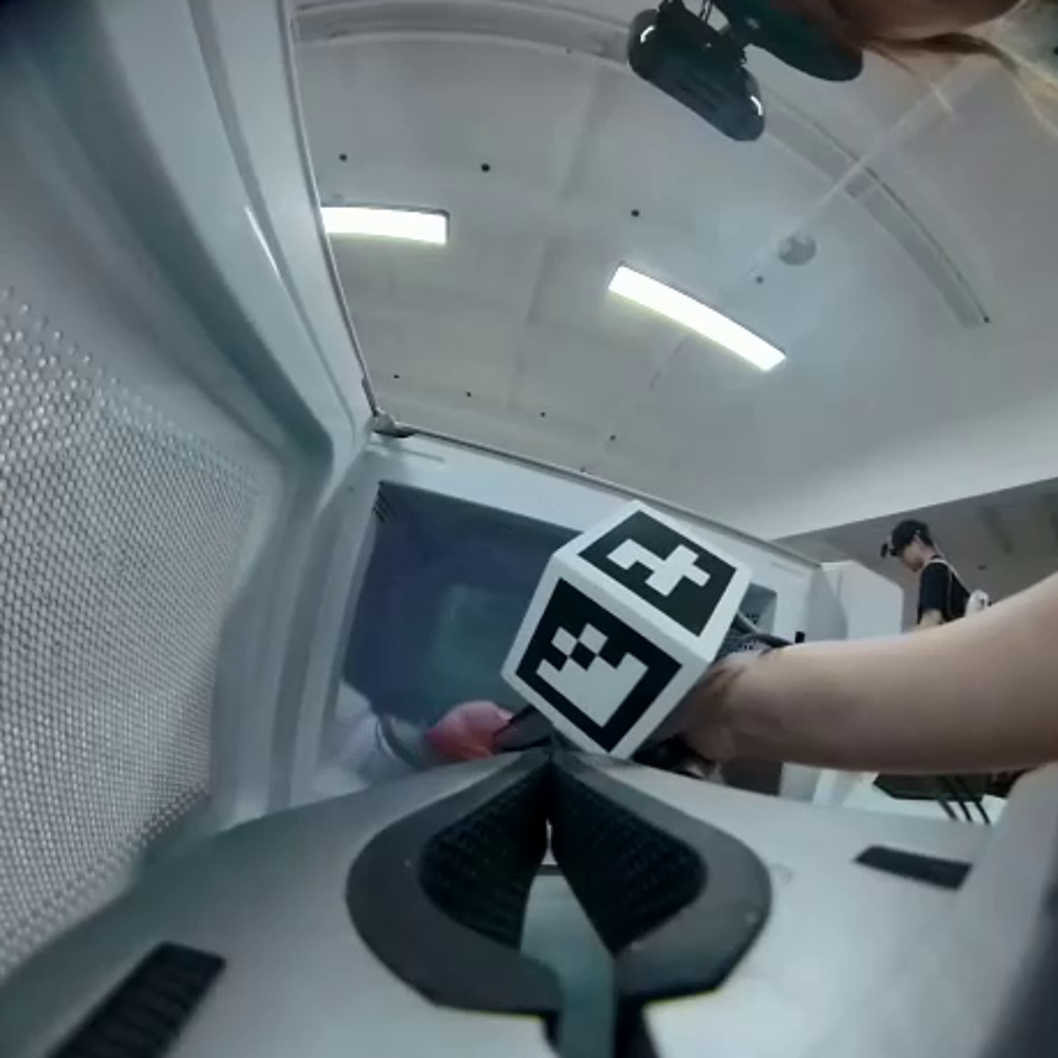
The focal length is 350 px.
The breadth of the cube is about 6.1 cm.
Lengthwise, the cube comes in at around 9.9 cm.
The cube sits 10.9 cm from the camera.
